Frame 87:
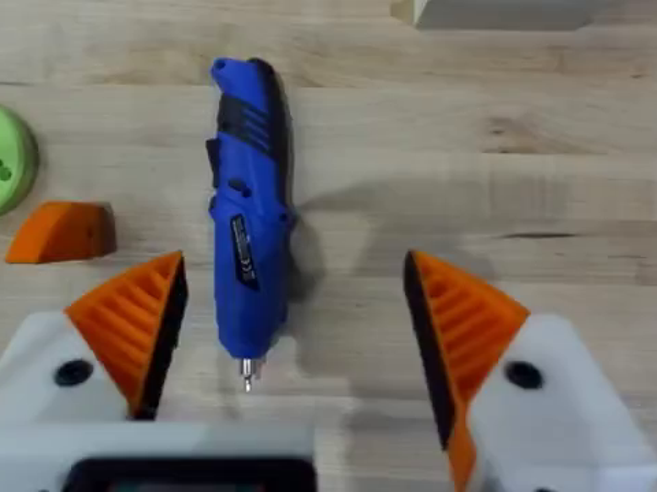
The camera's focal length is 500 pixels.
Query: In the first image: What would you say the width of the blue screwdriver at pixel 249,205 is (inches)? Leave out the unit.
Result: 2.2
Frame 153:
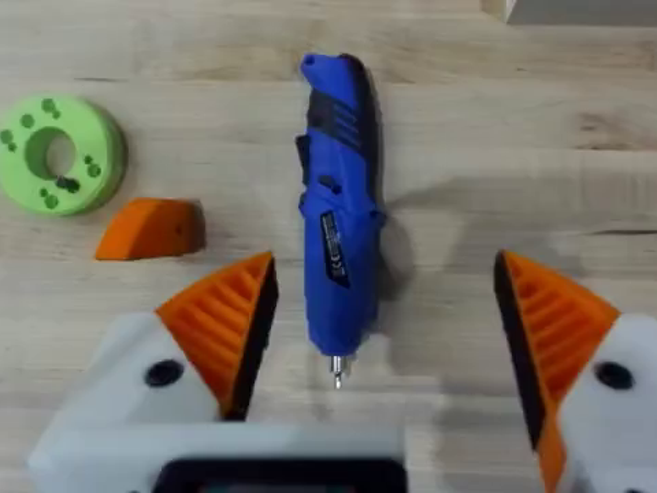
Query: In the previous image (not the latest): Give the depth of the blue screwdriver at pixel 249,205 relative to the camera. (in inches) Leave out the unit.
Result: 12.9
